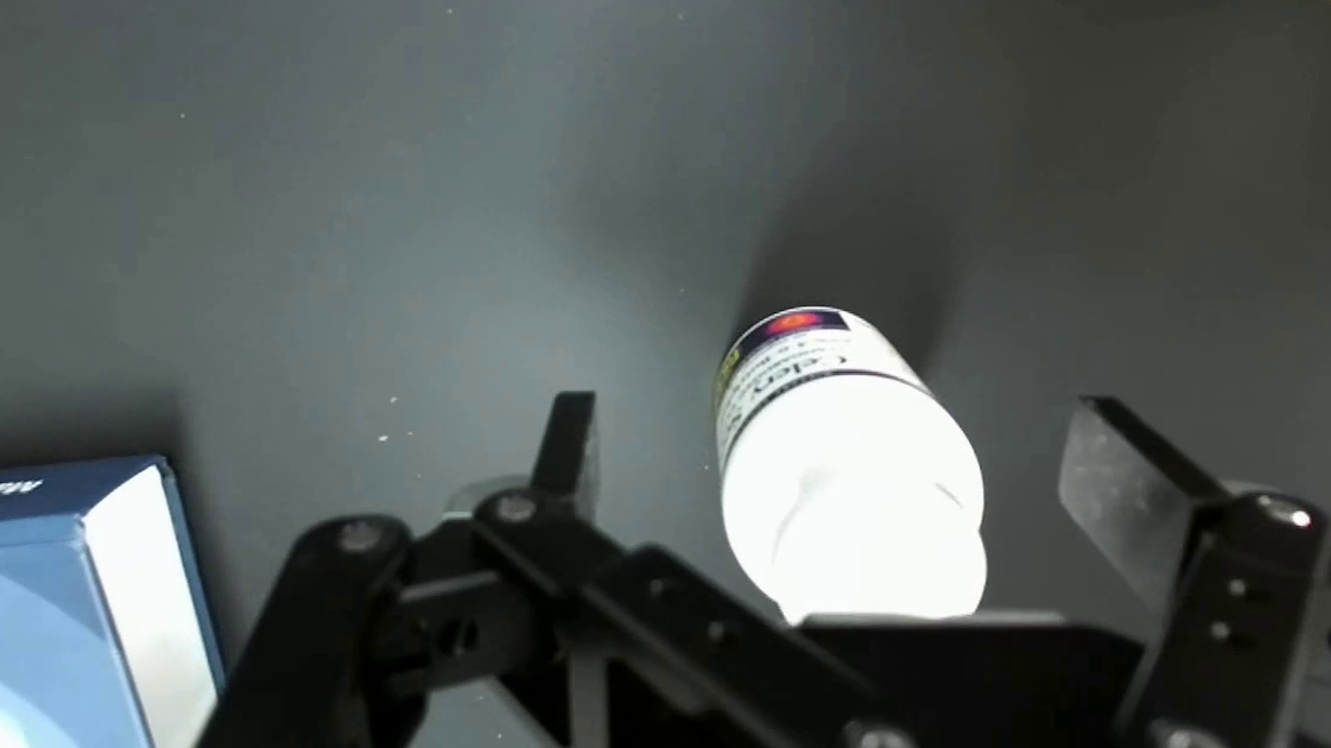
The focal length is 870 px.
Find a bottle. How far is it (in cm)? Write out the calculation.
Location: (845, 455)
Opposite edges: (721, 473), (973, 454)
Size in the image = √((973 − 721)² + (473 − 454)²) = 253 px
Actual size ≈ 5.2 cm
Depth = focal length × actual size / size in the image = 870 × 5.2 / 253 = 17.9 cm
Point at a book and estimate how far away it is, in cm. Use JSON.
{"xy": [65, 657], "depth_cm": 23.3}
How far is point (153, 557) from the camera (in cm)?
25.5
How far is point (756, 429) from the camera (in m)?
0.185
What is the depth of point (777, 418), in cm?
18.2
